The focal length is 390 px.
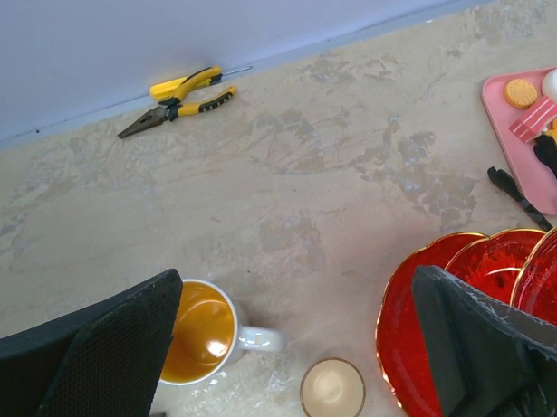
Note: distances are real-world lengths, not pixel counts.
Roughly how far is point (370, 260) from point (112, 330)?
403 millimetres

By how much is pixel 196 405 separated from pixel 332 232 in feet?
0.81

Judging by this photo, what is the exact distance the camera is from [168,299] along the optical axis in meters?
0.14

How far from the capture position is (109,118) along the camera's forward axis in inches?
21.36

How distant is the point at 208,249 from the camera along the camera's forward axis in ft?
1.58

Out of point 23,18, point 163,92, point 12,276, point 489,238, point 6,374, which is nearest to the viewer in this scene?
point 6,374

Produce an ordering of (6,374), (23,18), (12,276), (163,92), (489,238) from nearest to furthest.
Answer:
(6,374)
(489,238)
(23,18)
(12,276)
(163,92)

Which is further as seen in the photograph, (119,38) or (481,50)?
(481,50)

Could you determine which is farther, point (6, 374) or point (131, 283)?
point (131, 283)

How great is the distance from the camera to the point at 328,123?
0.53m

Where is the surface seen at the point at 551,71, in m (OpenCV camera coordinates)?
(0.402, -0.203, 0.528)

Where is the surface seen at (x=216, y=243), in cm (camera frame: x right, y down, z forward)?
(-7.3, 4.3, 48.3)

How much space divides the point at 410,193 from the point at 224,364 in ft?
1.03

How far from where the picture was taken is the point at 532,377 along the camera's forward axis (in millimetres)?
68

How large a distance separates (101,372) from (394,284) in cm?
39.0

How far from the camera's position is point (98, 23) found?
457mm

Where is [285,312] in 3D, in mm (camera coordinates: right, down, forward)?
(10, 121, 454)

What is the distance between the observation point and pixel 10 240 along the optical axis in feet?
1.62

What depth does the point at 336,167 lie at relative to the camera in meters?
0.51

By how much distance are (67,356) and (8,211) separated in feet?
1.67

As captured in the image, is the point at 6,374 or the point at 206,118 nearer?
the point at 6,374

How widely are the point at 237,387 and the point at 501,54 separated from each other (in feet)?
1.97

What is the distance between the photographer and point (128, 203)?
1.651 feet
